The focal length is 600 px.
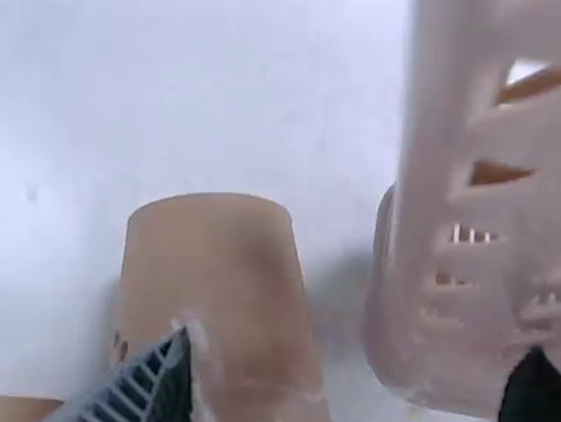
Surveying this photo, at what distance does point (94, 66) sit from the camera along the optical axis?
0.242 m

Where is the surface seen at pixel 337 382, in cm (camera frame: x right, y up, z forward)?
(2.0, -5.9, 21.1)

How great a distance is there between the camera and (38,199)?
22.8 cm

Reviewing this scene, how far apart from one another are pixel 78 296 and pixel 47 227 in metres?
0.030

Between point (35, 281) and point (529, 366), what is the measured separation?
17.5 cm

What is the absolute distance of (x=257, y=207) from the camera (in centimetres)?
17.7

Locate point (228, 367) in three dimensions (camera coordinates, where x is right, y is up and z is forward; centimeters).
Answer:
(-1.3, -4.0, 15.2)

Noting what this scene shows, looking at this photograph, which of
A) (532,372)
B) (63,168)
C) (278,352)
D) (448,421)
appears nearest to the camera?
(532,372)

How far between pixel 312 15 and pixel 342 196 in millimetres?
75

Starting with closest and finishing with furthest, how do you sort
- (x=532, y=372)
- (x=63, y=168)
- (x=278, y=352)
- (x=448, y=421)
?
1. (x=532, y=372)
2. (x=278, y=352)
3. (x=448, y=421)
4. (x=63, y=168)

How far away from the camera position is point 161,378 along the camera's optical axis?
109 millimetres

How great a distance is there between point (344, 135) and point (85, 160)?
0.329ft

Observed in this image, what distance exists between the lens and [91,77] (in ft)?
0.789

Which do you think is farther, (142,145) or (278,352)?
(142,145)

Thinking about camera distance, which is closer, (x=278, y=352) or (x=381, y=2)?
(x=278, y=352)

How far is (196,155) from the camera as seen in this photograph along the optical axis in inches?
9.11

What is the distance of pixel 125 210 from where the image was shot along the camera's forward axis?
0.743 feet

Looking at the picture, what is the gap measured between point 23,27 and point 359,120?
14.3cm

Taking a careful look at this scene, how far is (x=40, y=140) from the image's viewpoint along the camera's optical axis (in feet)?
0.768

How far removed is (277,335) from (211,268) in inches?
1.00

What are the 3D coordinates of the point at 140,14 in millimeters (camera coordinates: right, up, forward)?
(-57, 80, 247)

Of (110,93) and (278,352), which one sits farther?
(110,93)

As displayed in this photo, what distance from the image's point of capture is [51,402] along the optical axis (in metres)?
0.176
